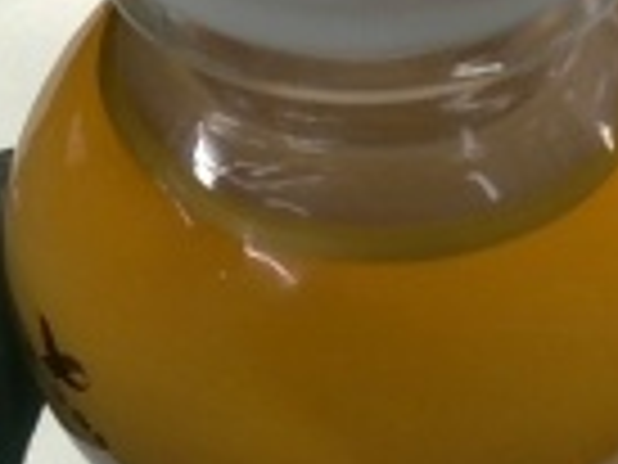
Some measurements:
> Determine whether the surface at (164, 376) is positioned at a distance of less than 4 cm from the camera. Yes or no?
No
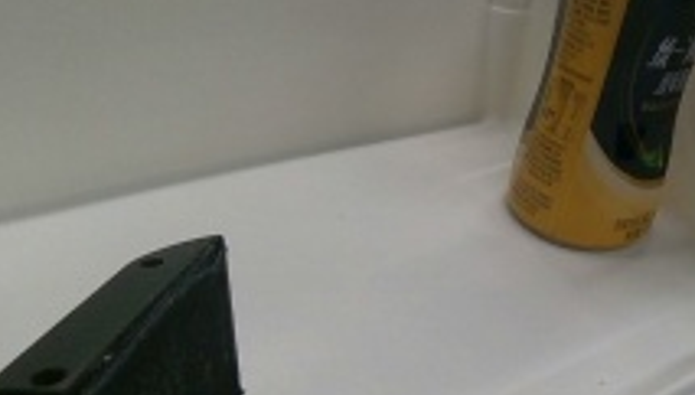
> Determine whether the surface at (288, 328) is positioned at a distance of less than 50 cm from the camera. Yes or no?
Yes
